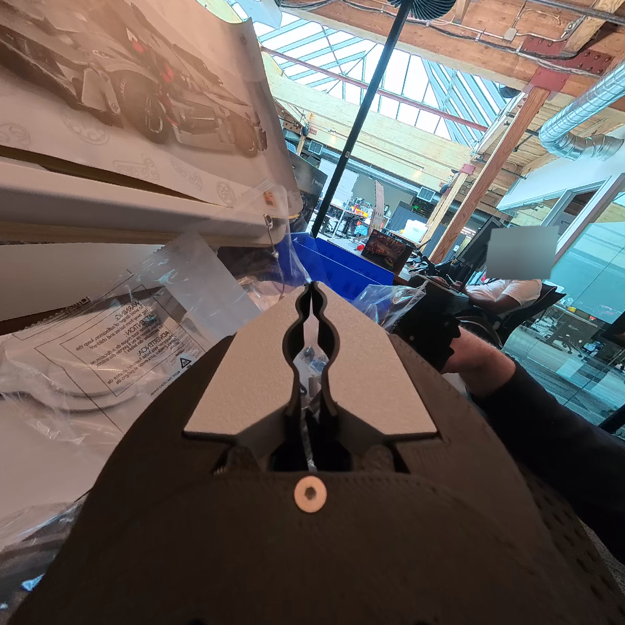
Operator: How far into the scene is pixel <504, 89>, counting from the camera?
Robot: 353.0 centimeters.
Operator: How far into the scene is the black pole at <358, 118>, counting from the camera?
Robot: 141.5 centimeters.
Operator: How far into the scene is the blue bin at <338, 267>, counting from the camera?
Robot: 56.3 centimeters.
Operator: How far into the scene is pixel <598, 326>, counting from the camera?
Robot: 358.9 centimeters.
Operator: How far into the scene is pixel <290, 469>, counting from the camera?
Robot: 17.4 centimeters.
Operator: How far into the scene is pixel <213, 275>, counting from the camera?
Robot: 19.0 centimeters.
